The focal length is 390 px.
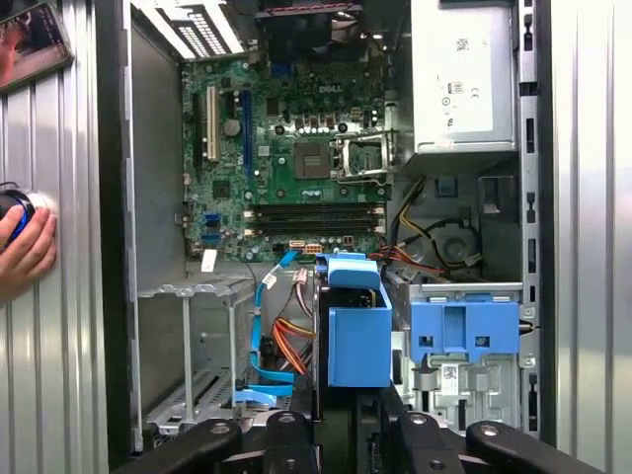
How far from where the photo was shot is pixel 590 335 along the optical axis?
17.87 inches

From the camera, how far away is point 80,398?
50.5 cm

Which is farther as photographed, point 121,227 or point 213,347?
point 213,347

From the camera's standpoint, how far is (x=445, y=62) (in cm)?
30.8

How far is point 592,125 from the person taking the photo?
45.1cm

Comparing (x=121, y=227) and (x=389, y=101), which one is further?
(x=389, y=101)

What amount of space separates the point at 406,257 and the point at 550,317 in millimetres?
149

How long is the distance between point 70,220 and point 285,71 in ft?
1.095

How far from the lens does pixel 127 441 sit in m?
0.319

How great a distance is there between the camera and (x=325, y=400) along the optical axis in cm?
12.9

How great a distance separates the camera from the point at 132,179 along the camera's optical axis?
0.320 m

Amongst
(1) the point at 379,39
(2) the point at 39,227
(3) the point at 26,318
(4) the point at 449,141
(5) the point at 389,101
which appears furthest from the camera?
(3) the point at 26,318

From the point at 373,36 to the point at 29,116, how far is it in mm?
447

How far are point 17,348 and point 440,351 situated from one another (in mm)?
537

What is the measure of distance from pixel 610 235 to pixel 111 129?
0.536 m

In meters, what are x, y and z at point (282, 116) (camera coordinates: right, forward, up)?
(-0.039, 0.458, 0.148)

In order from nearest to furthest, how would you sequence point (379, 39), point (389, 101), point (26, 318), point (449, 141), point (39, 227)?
point (449, 141) → point (379, 39) → point (389, 101) → point (39, 227) → point (26, 318)

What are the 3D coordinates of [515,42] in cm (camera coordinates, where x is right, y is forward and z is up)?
(15.4, 29.8, 15.4)

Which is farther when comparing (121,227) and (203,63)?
(203,63)

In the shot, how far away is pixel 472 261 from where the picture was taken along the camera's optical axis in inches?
17.20

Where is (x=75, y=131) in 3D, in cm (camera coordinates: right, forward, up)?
(-31.0, 49.9, 14.2)

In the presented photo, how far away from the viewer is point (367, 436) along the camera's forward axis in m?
0.123

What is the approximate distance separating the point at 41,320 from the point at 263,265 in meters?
0.309
